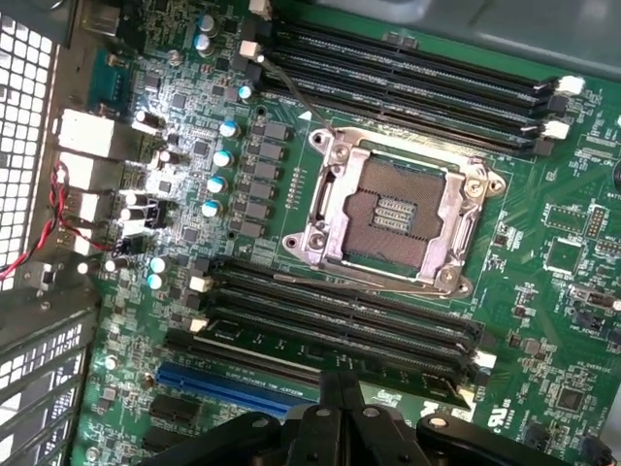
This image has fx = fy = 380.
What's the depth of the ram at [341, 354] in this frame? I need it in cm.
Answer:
20.1cm
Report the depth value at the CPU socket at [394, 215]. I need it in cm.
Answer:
20.0cm
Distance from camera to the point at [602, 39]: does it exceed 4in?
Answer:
Yes
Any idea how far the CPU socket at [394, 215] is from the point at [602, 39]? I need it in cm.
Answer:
11.6cm
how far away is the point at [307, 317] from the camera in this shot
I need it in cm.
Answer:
20.7cm
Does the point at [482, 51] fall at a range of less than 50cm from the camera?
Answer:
Yes
